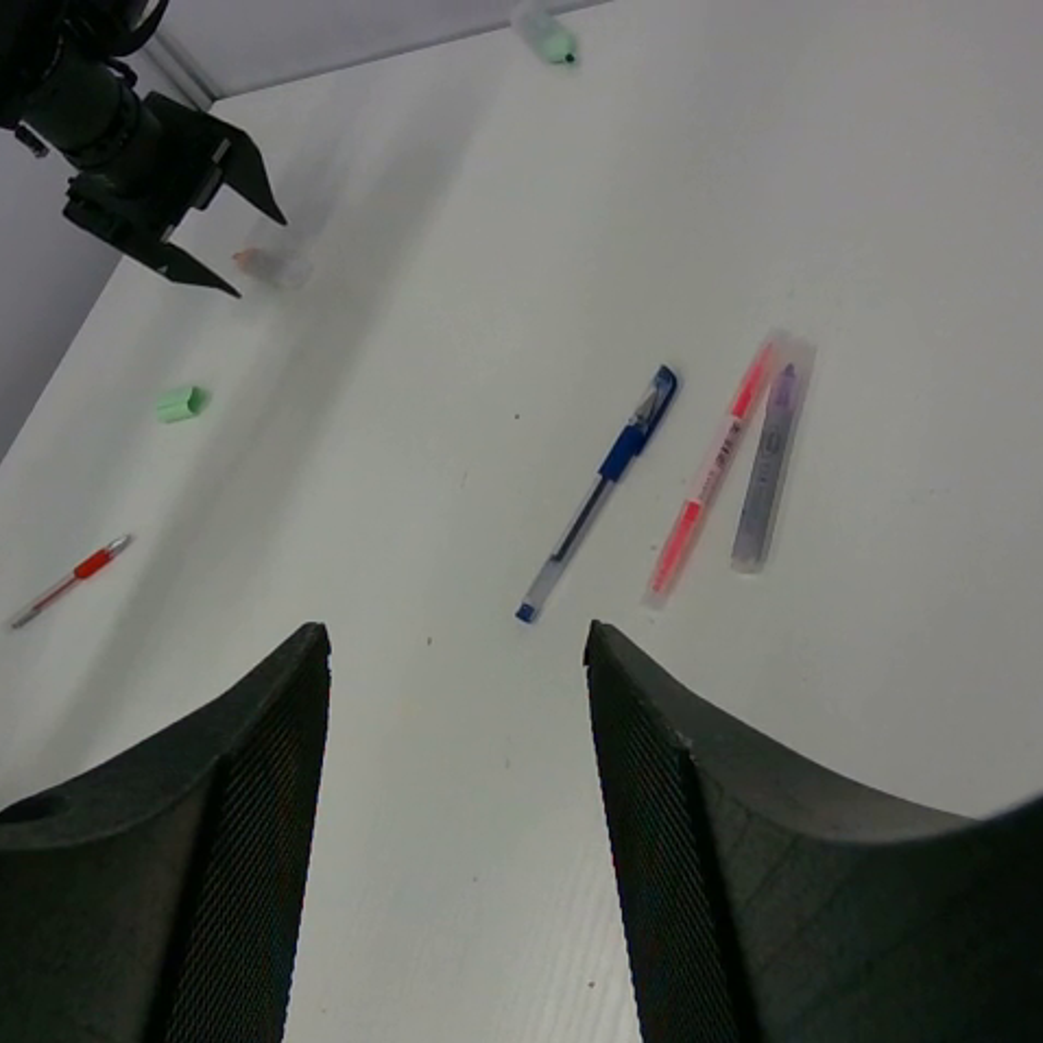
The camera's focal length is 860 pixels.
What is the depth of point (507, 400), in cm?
49.5
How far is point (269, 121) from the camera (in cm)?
81.6
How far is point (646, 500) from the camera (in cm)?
41.9
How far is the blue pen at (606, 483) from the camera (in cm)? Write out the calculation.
Real size ≈ 14.8 cm
Edges: (523, 621), (673, 372)
Size in the image = √((673 - 523)² + (621 - 372)²) = 291 px
Distance = focal length × real size / size in the image = 860 × 14.8 / 291 = 43.7 cm
